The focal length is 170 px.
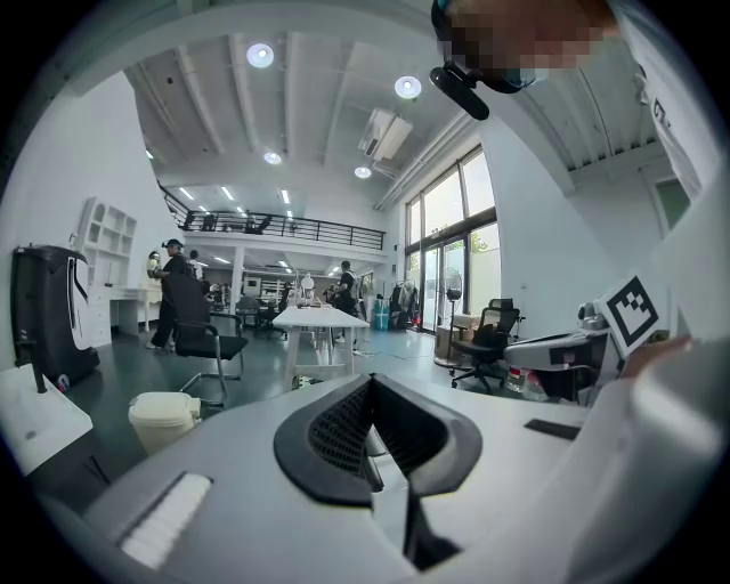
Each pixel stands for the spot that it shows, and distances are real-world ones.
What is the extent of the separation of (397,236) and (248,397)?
18.456ft

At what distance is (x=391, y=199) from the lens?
18.153ft

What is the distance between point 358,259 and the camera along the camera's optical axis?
603.6 centimetres

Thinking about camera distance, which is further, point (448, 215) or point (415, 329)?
point (415, 329)

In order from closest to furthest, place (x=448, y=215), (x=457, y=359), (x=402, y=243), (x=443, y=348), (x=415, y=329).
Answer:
(x=457, y=359), (x=443, y=348), (x=448, y=215), (x=415, y=329), (x=402, y=243)

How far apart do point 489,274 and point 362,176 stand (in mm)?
4476

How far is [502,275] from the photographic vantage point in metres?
2.248

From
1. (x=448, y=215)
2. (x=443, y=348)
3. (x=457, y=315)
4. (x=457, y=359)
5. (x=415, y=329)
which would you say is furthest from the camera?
(x=415, y=329)

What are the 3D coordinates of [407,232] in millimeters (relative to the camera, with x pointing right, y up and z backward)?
(1391, 1955, -5535)

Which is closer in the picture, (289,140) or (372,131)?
(372,131)

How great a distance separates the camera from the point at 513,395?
1.250m

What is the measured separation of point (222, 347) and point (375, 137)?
4709 millimetres

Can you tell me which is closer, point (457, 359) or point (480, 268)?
point (457, 359)

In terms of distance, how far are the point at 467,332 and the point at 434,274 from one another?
2.024 m

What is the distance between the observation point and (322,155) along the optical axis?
16.563ft

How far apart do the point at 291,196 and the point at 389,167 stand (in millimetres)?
3878

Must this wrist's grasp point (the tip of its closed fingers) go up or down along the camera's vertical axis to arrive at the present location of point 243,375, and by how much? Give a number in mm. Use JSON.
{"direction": "down", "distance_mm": 825}

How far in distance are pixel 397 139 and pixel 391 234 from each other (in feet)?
10.093

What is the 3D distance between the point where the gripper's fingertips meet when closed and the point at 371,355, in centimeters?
264.8

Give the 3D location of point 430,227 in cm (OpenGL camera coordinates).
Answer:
(177.6, 173.6, -444.7)

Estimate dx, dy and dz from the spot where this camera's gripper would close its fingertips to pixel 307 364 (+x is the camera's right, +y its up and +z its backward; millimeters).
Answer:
(-780, -923, -1979)

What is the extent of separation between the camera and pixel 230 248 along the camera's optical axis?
489.5cm

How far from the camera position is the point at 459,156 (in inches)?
125.96

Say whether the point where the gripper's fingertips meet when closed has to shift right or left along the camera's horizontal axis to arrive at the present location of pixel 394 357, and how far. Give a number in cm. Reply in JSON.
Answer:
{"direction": "right", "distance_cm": 41.8}

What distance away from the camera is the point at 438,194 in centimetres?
412.8

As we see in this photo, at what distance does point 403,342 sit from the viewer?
3466 millimetres

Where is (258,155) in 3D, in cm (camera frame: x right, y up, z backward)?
(-381.2, 476.0, -455.8)
